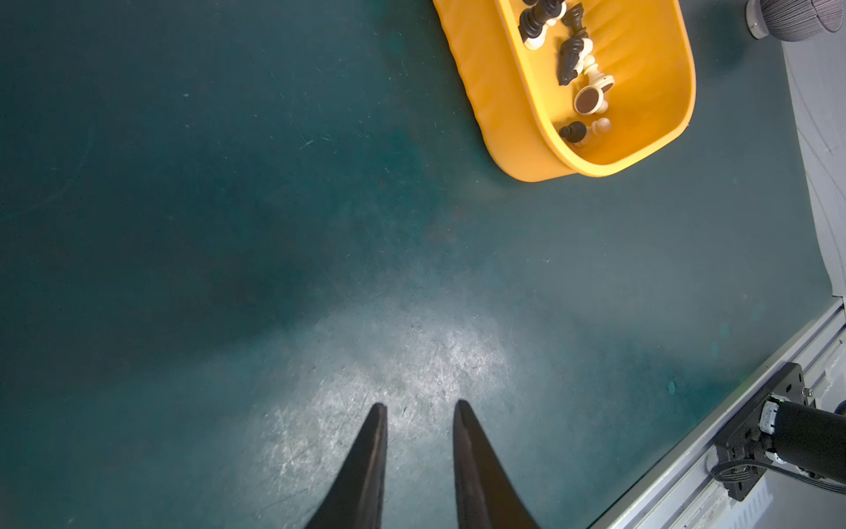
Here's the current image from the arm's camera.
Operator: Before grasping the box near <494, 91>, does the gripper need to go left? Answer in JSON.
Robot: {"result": false}
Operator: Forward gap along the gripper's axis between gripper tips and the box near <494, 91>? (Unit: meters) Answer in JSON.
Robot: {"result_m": 0.147}
